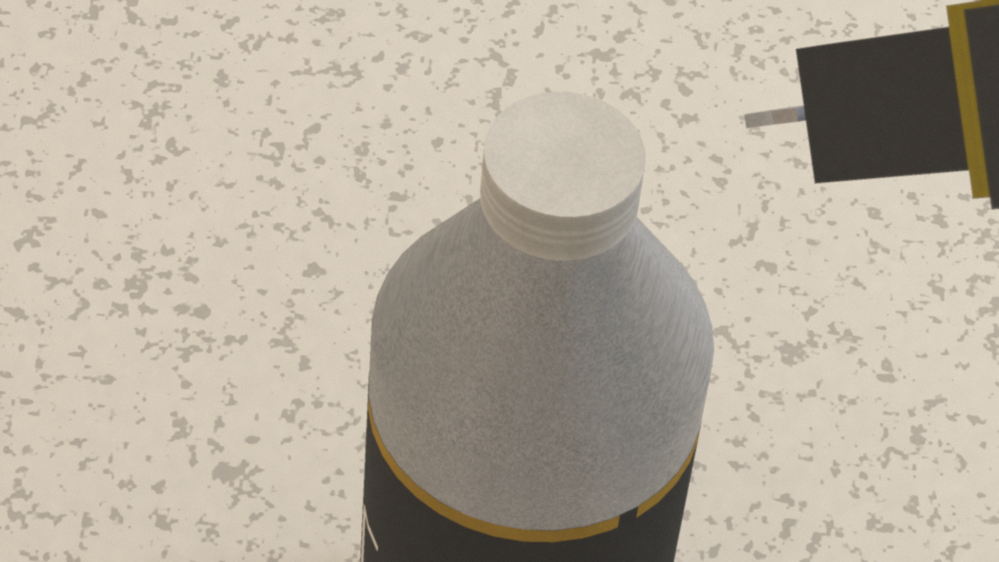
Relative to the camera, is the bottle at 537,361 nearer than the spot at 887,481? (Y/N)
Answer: Y
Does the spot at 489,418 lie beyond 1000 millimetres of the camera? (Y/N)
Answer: N
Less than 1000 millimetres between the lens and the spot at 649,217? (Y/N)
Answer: Y
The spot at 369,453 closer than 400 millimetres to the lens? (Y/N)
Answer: N
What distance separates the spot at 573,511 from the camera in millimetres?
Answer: Roughly 599 millimetres
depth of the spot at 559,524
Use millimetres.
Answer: Roughly 602 millimetres
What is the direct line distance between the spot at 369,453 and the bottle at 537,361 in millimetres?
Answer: Roughly 64 millimetres
